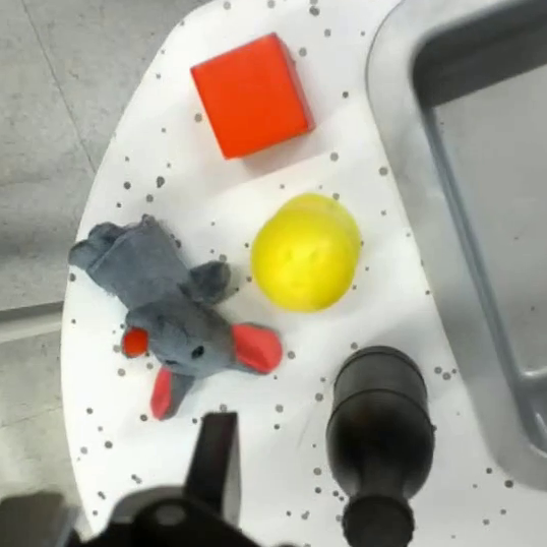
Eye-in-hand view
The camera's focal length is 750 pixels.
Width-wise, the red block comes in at 1.2 inches.
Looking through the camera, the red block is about 9.1 inches away.
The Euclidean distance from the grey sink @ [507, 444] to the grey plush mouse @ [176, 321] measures 5.1 inches.
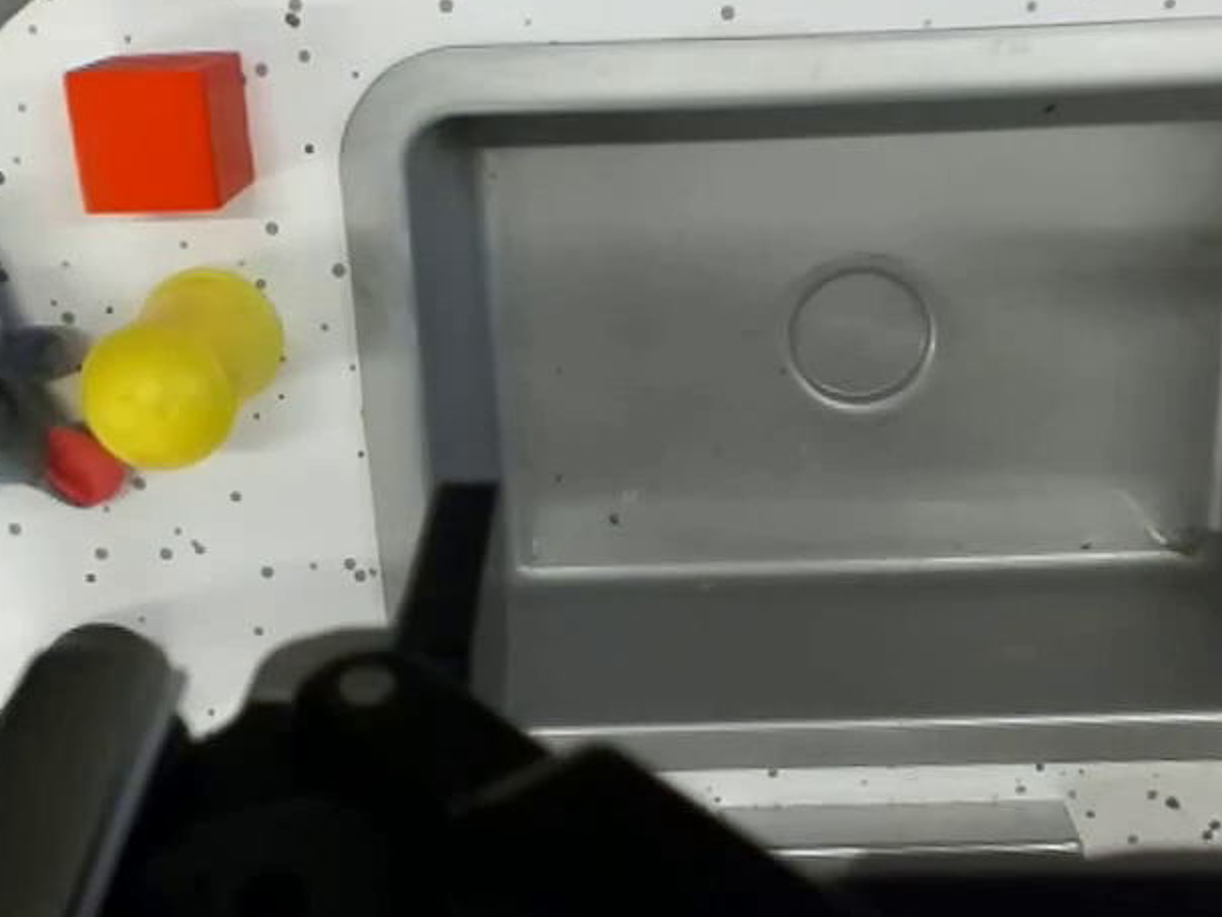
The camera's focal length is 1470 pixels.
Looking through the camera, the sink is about 14.8 inches away.
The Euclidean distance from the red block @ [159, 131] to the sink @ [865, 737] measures 8.8 inches.
